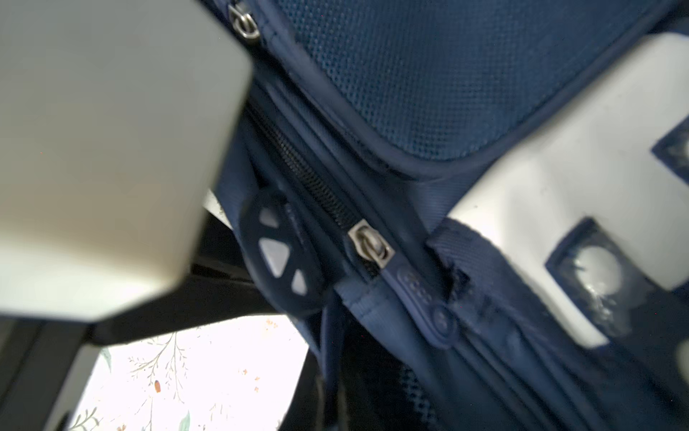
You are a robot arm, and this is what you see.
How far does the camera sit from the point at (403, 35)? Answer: 0.073 m
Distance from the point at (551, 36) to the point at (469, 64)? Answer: 0.027 m
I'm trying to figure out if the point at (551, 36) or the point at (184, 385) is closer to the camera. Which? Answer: the point at (551, 36)
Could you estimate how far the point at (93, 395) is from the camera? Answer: 0.193 m
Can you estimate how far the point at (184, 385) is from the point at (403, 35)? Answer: 0.237 m
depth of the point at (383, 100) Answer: 0.071 m
